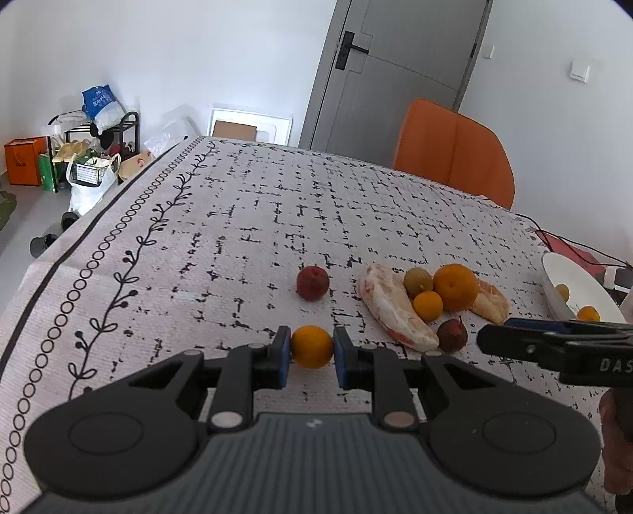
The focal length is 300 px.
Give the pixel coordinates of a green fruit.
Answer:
(418, 280)

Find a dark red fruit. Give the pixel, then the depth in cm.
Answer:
(452, 335), 19.5 cm

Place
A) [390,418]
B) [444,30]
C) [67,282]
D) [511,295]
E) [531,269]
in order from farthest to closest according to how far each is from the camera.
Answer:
1. [444,30]
2. [531,269]
3. [511,295]
4. [67,282]
5. [390,418]

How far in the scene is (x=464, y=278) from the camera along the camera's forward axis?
225 mm

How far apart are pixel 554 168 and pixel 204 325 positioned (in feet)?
4.21

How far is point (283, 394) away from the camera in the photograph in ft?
0.49

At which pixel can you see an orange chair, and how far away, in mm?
(455, 152), 770 mm

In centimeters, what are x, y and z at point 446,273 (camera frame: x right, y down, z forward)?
(11.2, 0.7, 23.2)

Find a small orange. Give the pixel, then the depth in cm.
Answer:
[312, 346], 12.9 cm

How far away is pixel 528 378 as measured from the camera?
0.19m

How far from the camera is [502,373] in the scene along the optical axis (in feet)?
0.63

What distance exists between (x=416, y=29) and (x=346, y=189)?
1550mm

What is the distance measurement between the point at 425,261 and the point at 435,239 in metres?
0.05

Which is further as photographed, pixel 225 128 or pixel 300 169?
pixel 225 128

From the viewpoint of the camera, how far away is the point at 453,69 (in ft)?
4.37

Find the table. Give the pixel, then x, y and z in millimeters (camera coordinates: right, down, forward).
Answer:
[237,222], at (-70, -38, 259)

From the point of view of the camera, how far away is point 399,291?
222 mm

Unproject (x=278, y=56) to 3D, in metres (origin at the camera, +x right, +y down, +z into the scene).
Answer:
(-0.191, -1.109, 1.280)

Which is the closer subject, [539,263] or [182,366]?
[182,366]

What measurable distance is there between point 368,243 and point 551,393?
235 mm

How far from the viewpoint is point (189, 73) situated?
1.28m

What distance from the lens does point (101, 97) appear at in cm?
113.0

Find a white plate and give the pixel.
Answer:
(569, 289)
